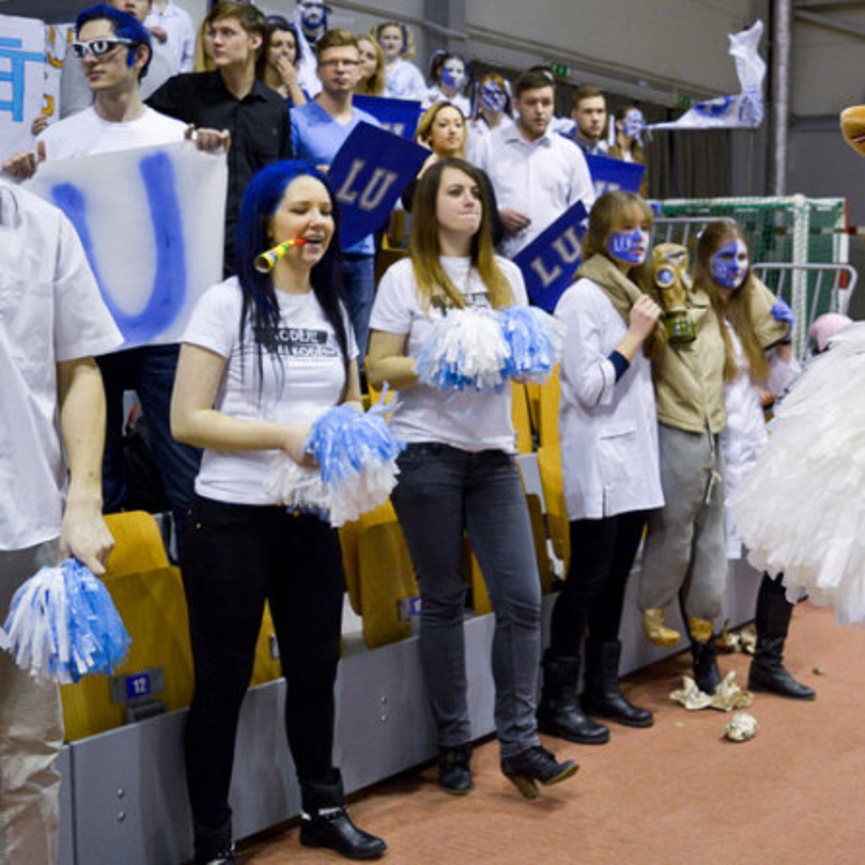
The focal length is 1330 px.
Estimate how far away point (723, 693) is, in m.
4.318
